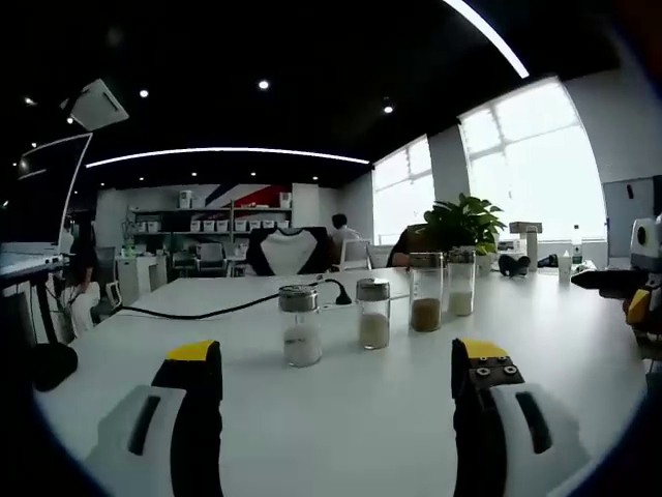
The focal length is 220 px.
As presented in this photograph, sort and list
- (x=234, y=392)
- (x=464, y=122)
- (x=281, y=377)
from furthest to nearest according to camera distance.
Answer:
1. (x=464, y=122)
2. (x=281, y=377)
3. (x=234, y=392)

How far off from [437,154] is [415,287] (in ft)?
10.160

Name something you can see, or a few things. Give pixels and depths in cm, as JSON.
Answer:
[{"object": "white table", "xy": [341, 413], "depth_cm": 13.8}]

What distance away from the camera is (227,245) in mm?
4290

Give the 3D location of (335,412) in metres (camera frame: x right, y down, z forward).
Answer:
(-0.002, 0.133, 0.139)

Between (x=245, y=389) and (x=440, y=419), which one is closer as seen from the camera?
(x=440, y=419)

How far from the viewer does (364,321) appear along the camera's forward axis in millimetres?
262

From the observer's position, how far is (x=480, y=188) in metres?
2.179

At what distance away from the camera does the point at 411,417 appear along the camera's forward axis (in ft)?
0.409

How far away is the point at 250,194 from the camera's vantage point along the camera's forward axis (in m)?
4.840

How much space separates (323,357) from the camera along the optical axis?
23.9 centimetres

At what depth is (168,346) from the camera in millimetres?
206

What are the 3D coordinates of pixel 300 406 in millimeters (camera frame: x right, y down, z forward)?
(-32, 133, 146)

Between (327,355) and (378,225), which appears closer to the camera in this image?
(327,355)

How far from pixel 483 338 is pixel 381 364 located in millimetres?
163

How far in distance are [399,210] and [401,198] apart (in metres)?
0.221

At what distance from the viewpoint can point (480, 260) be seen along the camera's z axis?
0.770 metres

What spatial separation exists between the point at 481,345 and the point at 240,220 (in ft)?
16.664
